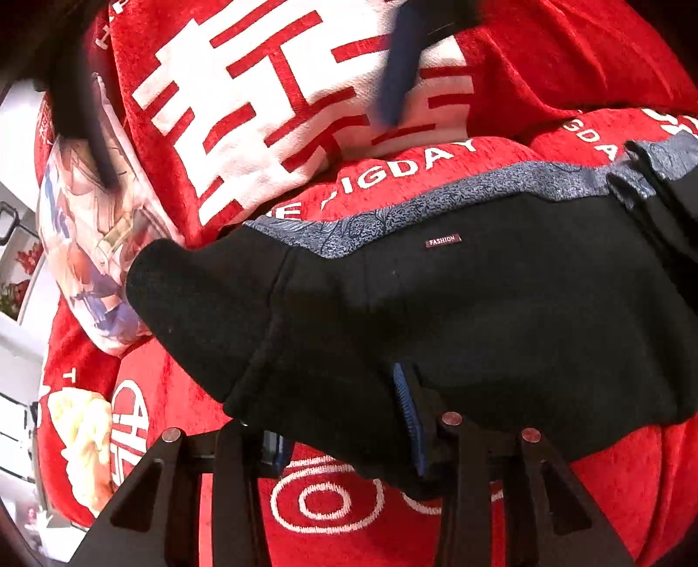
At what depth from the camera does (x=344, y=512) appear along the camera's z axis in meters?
0.12

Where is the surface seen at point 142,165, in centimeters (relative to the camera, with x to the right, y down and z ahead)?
(-25.4, -16.1, 22.5)

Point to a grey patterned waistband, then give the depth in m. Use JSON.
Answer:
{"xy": [436, 205], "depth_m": 0.156}

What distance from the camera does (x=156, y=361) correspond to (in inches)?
10.70

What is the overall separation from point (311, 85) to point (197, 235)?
0.708 feet

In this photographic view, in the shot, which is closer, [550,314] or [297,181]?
[550,314]

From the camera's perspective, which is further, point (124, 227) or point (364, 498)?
point (124, 227)

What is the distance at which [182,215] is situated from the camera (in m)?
0.28

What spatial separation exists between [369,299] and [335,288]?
0.064 feet

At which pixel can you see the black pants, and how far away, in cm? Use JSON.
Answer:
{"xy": [480, 314], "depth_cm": 12.1}

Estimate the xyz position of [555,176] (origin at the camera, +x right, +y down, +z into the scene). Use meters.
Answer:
(0.156, -0.092, 0.147)

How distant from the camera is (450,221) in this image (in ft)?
0.51

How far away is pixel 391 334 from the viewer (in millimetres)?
129

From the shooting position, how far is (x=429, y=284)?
0.14 meters

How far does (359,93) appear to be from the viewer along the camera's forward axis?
0.20 meters

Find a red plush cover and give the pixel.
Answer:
[611, 480]

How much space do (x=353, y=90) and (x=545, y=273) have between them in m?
0.22

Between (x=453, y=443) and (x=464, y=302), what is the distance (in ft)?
0.26

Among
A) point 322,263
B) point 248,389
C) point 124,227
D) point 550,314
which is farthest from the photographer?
point 124,227

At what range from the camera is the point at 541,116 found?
0.684 ft
